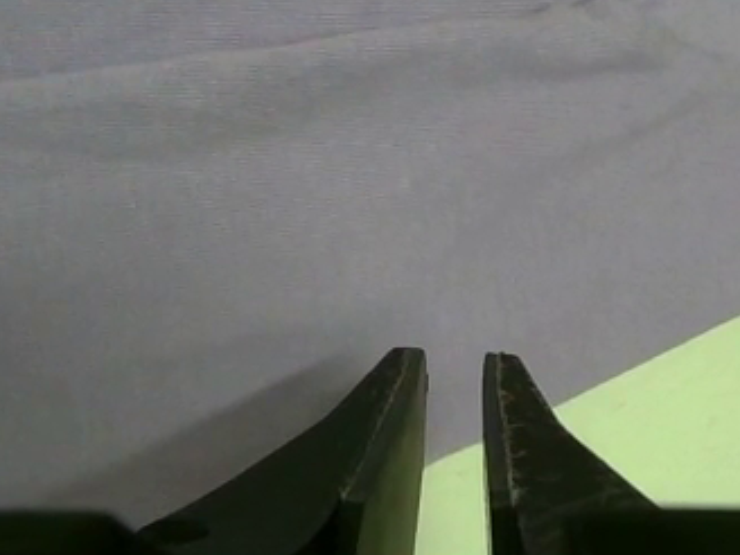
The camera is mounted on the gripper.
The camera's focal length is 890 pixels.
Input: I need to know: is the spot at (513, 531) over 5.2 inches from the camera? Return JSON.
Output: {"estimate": false}
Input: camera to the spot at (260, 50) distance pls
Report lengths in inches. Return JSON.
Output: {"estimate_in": 6.3}
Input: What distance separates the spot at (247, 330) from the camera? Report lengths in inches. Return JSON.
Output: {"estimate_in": 6.6}
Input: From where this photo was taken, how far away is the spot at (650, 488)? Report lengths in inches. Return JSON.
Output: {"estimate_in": 9.3}
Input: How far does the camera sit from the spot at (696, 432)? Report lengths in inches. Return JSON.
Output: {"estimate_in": 9.5}
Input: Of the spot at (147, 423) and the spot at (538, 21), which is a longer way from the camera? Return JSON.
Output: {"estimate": "spot at (538, 21)"}
